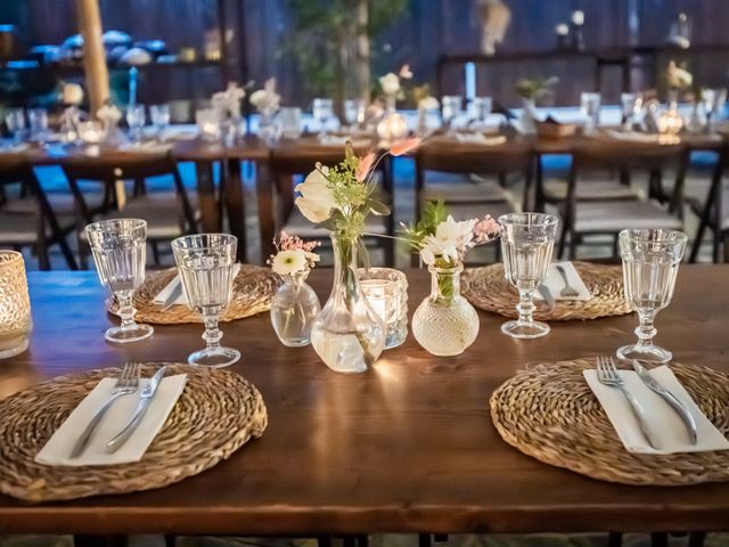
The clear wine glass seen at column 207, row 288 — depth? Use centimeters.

193.5 cm

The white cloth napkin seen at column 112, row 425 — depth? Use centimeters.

169.8 cm

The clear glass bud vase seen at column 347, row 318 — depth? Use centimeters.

187.6 cm

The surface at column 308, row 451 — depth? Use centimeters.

165.0 cm

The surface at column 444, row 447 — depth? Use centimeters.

165.2 cm

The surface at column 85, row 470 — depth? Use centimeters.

159.6 cm

